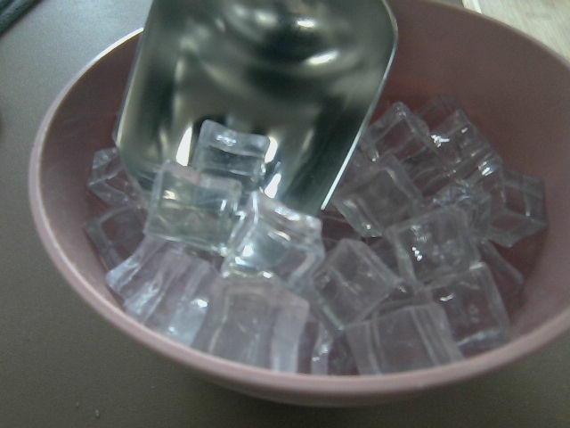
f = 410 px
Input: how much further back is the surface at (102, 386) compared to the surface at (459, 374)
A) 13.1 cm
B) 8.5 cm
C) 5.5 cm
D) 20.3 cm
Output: B)
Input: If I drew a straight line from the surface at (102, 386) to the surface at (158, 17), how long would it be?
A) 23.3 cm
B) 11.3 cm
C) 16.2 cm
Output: C)
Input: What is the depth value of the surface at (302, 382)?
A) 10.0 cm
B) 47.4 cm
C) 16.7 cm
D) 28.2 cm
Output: A)
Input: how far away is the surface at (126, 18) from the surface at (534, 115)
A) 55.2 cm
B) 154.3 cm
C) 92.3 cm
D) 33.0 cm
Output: D)
